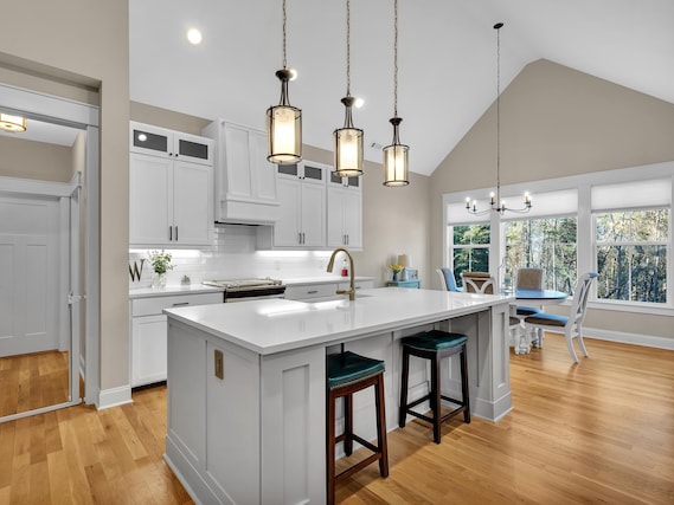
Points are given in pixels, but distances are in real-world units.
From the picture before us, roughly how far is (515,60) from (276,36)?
13.4 feet

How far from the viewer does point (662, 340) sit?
16.4ft

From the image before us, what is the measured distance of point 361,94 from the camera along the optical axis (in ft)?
17.0

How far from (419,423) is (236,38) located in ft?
13.2

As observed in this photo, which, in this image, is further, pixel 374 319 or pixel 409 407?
pixel 409 407

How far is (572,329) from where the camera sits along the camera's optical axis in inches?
179

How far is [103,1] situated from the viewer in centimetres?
291

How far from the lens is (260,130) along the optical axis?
4.30m

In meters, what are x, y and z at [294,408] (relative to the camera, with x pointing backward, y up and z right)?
(-1.59, -0.68, -0.19)

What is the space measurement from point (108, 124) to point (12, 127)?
1.18 metres

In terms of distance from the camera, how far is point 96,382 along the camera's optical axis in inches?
119

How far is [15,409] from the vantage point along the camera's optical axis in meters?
2.84

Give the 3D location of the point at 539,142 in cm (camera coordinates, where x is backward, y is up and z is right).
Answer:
(-604, 177, 324)

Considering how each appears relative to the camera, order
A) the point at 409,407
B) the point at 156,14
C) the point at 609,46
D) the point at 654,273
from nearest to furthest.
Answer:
the point at 409,407 < the point at 156,14 < the point at 609,46 < the point at 654,273

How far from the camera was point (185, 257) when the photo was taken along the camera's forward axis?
417 cm

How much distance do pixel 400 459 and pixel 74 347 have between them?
2902 mm

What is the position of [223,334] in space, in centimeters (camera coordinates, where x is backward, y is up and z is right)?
(-160, -36, -50)

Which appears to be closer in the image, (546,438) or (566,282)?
(546,438)

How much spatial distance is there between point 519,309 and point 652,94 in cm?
325

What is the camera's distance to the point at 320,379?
1671 millimetres

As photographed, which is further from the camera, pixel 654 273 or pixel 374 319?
pixel 654 273

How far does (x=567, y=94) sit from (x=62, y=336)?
7.67 metres

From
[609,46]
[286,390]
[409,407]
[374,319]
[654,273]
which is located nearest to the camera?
[286,390]
